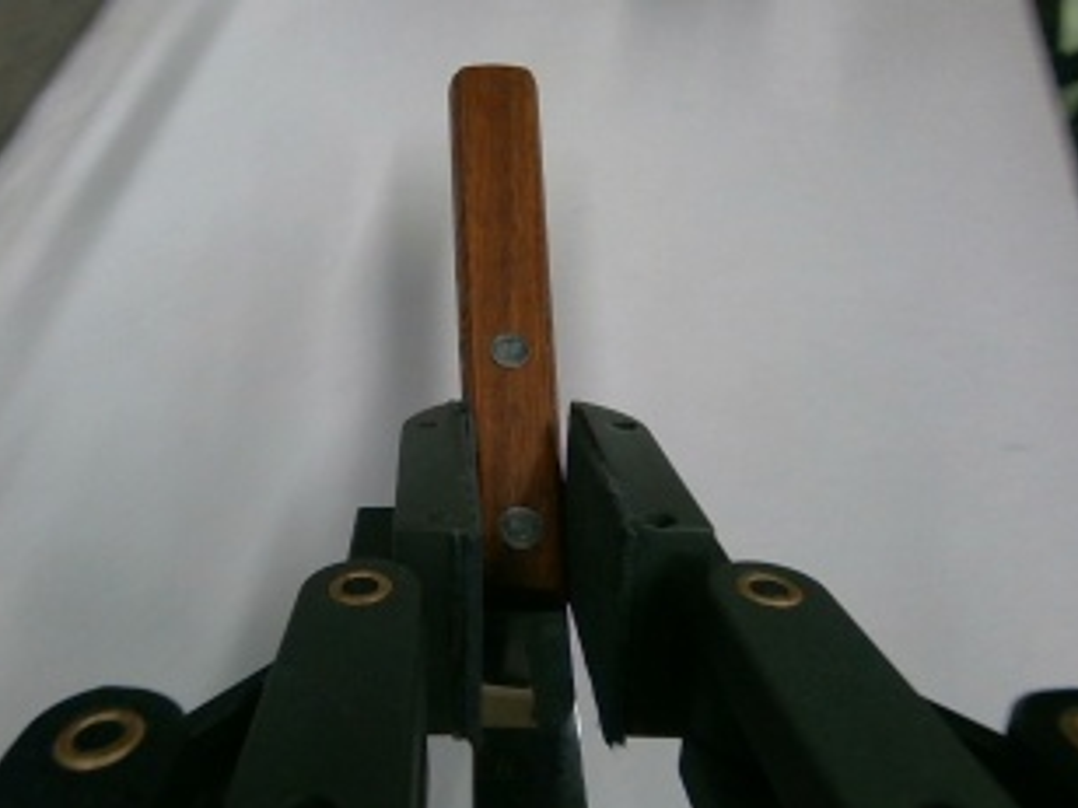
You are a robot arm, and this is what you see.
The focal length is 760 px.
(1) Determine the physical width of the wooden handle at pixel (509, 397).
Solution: Approx. 1.2 centimeters.
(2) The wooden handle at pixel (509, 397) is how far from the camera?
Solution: Approx. 9.5 centimeters.
